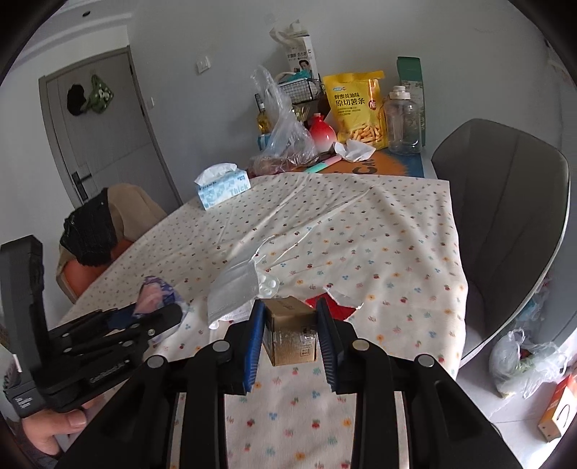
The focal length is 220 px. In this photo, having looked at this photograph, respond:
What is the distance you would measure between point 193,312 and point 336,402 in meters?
0.205

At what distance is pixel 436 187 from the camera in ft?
1.253

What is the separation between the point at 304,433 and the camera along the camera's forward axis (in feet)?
0.438

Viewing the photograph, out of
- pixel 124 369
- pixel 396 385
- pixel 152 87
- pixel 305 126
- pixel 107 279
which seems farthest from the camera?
pixel 152 87

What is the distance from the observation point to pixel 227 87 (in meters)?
0.961

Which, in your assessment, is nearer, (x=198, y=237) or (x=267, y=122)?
(x=198, y=237)

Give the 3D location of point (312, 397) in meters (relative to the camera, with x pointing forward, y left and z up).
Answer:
(0.159, -0.020, -0.129)

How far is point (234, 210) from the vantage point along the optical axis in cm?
49.5

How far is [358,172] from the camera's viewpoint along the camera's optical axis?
0.530 meters

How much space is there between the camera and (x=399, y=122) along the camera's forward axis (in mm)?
558

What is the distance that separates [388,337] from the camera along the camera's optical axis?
186 mm

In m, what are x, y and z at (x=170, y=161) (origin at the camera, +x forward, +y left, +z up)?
(1.576, 0.993, 0.727)

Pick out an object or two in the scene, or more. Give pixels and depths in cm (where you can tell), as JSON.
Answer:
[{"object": "white face mask", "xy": [234, 289], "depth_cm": 22.6}, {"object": "grey chair", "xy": [505, 217]}, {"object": "wrapper", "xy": [157, 292], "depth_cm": 16.0}, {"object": "small brown cardboard box", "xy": [289, 339], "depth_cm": 11.1}]

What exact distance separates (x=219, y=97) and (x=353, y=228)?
1193 mm

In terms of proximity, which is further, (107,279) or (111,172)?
(111,172)

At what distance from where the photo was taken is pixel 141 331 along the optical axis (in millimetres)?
116

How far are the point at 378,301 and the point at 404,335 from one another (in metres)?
0.050

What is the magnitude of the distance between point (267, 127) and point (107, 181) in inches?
53.97
